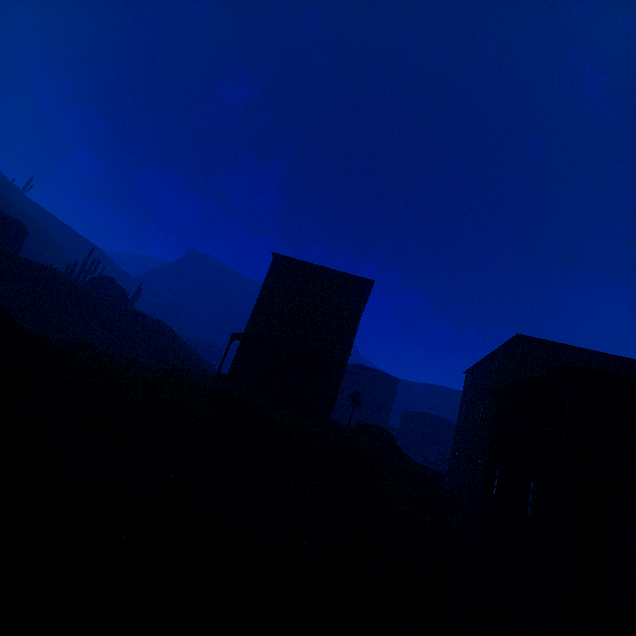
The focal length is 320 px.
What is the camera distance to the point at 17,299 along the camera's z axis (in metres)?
24.0

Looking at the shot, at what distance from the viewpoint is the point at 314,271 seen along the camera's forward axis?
25250 mm

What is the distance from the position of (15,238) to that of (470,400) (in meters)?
48.6

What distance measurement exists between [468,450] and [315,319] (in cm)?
1591

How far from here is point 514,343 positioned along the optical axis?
20672 millimetres

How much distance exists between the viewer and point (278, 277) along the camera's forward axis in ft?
82.6

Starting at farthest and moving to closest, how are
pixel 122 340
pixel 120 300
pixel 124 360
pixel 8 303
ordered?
pixel 120 300, pixel 122 340, pixel 8 303, pixel 124 360

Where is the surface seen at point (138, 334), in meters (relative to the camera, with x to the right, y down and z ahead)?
(-19.37, 1.77, 34.34)

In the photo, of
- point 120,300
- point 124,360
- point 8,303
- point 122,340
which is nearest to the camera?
point 124,360

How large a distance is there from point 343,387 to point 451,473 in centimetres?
2362

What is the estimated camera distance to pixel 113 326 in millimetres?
32406

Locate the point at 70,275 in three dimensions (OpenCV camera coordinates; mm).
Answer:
(-32357, -5512, 41500)

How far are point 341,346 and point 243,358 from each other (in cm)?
724

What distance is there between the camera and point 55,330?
25.0m

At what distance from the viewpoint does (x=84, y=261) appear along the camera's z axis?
141ft

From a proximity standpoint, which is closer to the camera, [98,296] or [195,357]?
[98,296]

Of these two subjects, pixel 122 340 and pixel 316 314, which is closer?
pixel 316 314

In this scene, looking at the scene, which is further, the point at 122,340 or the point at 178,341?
the point at 178,341

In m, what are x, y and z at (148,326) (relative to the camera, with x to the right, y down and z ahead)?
(-19.70, 0.98, 36.97)

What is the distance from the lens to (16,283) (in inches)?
976

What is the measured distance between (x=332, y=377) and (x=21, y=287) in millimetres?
25256

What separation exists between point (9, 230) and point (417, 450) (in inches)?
2323

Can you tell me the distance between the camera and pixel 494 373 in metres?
23.3
